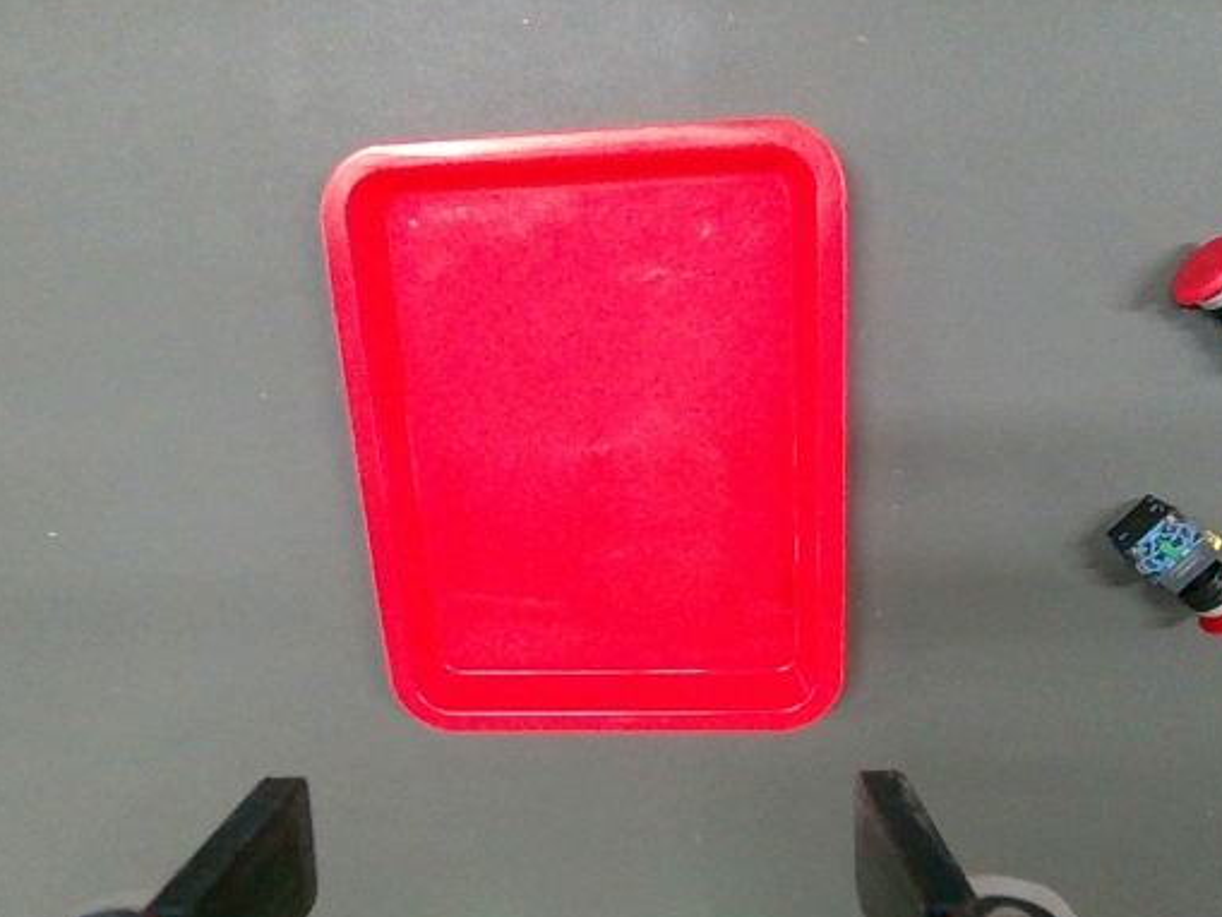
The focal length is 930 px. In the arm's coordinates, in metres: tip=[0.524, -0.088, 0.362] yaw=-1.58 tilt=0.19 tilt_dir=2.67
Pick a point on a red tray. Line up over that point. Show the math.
Red tray: at (594, 322)
Where the gripper would land: (685, 424)
Offset right in the image ≈ -0.050 m
Offset up in the image ≈ 0.056 m
Image right, in the arm's axes = (cos(yaw), sin(yaw)) = (cos(-1.58), sin(-1.58)) = (-0.009, -1.000)
Image up, in the arm's axes = (-sin(yaw), cos(yaw)) = (1.000, -0.009)
Move = offset right × image right + offset up × image up = -0.050 × (-0.009, -1.000) + 0.056 × (1.000, -0.009) = (0.056, 0.049) m
Goal = tip + move = (0.524, -0.088) + (0.056, 0.049) = (0.580, -0.039) m
Distance to move = √(0.056² + 0.049²) = 0.074 m
Lined up already (within 0.02 m)? 0.074 ≥ 0.02, so no
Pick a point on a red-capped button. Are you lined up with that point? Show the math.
Red-capped button: at (1211, 267)
Where the gripper would land: (685, 424)
Offset right in the image ≈ 0.260 m
Offset up in the image ≈ 0.082 m
Image right, in the arm's axes = (cos(yaw), sin(yaw)) = (cos(-1.58), sin(-1.58)) = (-0.009, -1.000)
Image up, in the arm's axes = (-sin(yaw), cos(yaw)) = (1.000, -0.009)
Move = offset right × image right + offset up × image up = 0.260 × (-0.009, -1.000) + 0.082 × (1.000, -0.009) = (0.080, -0.261) m
Goal = tip + move = (0.524, -0.088) + (0.080, -0.261) = (0.604, -0.349) m
Distance to move = √(0.080² + (-0.261)²) = 0.273 m
Lined up (within 0.02 m)? 0.273 ≥ 0.02, so no
